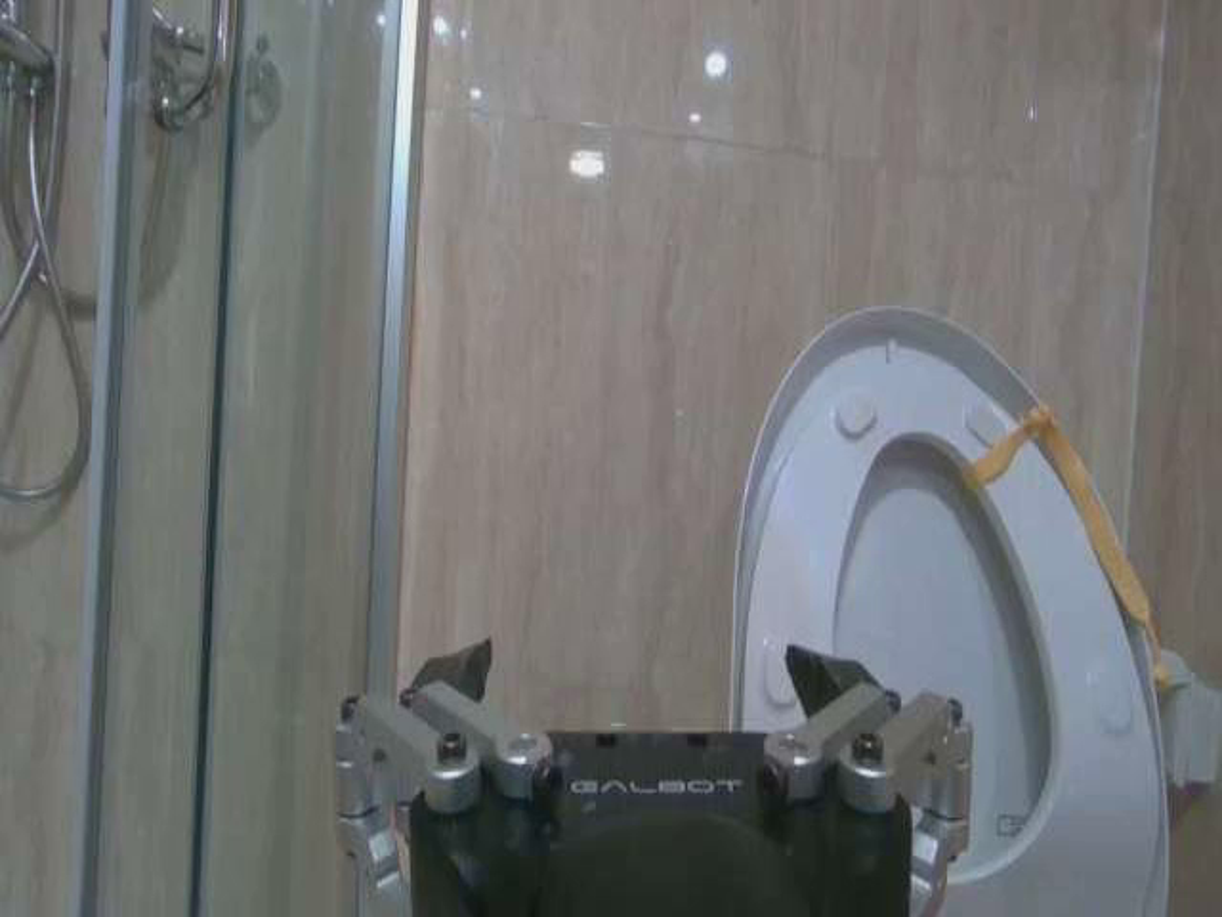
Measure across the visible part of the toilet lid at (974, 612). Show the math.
True size: about 35.4 cm
Edges: (736, 612), (1117, 612)
Size in the image = 1117 - 736 = 381 px
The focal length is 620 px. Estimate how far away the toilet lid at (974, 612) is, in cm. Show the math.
Distance from the camera = focal length * true size / size in the image = 620 * 35.4 / 381 = 57.6 cm
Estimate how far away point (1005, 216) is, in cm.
89.7
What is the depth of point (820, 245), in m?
0.886
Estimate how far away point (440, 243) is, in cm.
85.3
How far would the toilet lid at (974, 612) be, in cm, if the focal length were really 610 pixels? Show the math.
Distance from the camera = focal length * true size / size in the image = 610 * 35.4 / 381 = 56.7 cm
